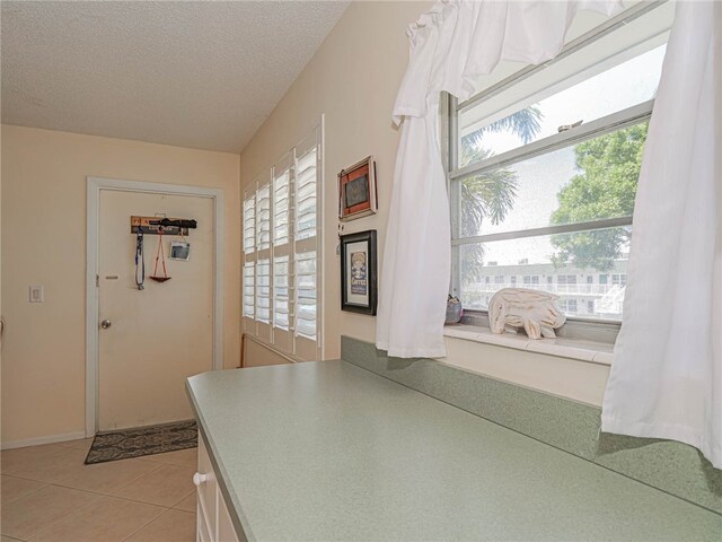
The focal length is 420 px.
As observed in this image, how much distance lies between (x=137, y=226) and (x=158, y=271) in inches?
15.8

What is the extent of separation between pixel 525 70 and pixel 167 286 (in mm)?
3290

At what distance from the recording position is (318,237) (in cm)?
209

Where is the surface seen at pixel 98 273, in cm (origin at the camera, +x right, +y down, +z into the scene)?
(-208, 2, 336)

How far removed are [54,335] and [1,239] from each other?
781 mm

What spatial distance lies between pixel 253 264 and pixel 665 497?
9.58 ft

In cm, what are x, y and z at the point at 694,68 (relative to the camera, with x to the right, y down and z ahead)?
(49, -30, 62)

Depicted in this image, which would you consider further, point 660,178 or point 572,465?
point 572,465

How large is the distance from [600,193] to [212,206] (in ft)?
11.1

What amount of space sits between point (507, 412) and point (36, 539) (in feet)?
7.75

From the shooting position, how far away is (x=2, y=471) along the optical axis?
9.00 ft

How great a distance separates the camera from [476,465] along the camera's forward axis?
2.59ft

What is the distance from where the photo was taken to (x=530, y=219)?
3.66 ft

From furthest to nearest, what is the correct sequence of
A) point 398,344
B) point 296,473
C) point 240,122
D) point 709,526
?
point 240,122 → point 398,344 → point 296,473 → point 709,526

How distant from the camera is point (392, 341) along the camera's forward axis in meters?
1.25

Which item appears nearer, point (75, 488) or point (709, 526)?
point (709, 526)

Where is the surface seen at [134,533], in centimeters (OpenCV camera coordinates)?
(-110, 128, 207)

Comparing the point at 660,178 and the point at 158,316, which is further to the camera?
the point at 158,316

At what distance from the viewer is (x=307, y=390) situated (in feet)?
4.39

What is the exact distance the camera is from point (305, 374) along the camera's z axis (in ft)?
5.09

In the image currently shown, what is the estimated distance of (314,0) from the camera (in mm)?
1775

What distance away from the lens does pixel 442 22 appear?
1185mm

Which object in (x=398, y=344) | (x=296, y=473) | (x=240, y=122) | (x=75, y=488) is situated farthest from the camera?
(x=240, y=122)
